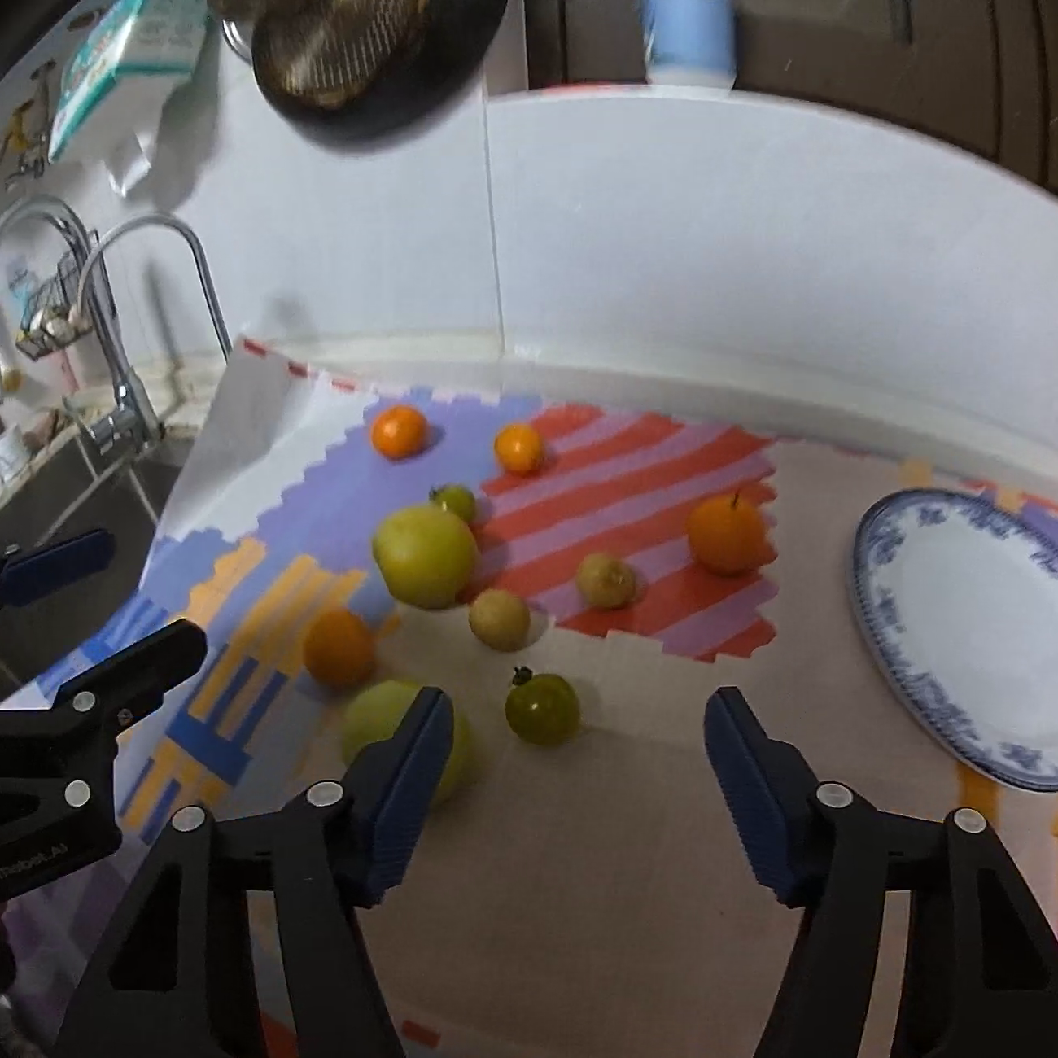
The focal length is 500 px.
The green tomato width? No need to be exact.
3 centimeters

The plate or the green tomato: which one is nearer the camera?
the green tomato

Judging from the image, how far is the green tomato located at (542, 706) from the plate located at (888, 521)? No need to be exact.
23 centimeters

